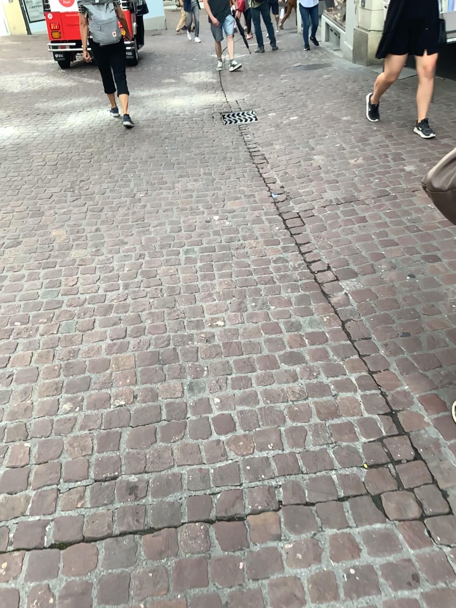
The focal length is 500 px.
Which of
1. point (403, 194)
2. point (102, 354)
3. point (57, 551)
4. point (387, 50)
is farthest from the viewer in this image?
point (387, 50)

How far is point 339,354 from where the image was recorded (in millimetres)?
2176

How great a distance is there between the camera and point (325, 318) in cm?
239

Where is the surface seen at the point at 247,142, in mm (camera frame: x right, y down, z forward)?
(190, -1467, 4766)

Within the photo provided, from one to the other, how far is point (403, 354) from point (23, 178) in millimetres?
3437

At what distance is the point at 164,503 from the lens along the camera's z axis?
1604 mm

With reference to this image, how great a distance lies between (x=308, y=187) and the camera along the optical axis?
3674 mm

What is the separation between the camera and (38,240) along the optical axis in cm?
324

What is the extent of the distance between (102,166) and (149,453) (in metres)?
3.21

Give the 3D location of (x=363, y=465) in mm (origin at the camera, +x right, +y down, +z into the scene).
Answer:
(457, 563, 1687)

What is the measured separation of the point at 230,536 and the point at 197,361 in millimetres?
827

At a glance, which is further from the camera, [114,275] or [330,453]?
[114,275]

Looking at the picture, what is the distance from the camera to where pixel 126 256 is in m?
3.00

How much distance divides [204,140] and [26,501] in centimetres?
398

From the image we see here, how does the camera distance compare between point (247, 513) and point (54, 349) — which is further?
point (54, 349)

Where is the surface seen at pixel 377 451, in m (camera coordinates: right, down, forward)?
(0.52, 0.53, 1.73)

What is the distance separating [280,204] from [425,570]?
254cm

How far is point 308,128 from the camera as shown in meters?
4.94

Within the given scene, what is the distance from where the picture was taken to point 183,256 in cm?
297

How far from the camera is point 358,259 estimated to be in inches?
110

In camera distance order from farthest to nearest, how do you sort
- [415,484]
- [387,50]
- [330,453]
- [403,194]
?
[387,50], [403,194], [330,453], [415,484]

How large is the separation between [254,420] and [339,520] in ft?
1.59

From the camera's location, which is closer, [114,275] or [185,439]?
[185,439]
